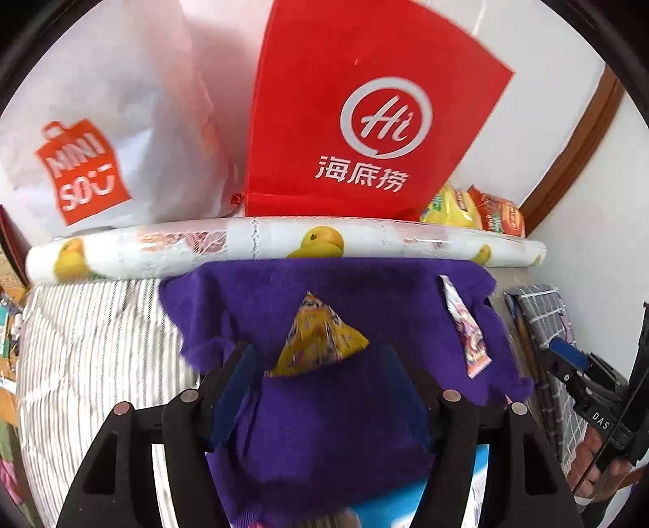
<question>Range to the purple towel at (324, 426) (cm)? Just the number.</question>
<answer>18.1</answer>
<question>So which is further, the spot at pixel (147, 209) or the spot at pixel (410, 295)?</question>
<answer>spot at pixel (410, 295)</answer>
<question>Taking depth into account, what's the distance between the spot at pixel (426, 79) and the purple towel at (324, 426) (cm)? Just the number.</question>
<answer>30.1</answer>
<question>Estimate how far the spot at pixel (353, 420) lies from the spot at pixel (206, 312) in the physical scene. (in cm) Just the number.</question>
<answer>15.1</answer>
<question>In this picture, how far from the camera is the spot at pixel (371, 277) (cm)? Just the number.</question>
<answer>25.5</answer>
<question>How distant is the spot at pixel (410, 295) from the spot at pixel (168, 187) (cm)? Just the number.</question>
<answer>27.0</answer>
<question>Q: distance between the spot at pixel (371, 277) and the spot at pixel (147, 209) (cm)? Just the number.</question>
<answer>22.6</answer>
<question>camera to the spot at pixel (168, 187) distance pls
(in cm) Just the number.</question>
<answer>17.2</answer>
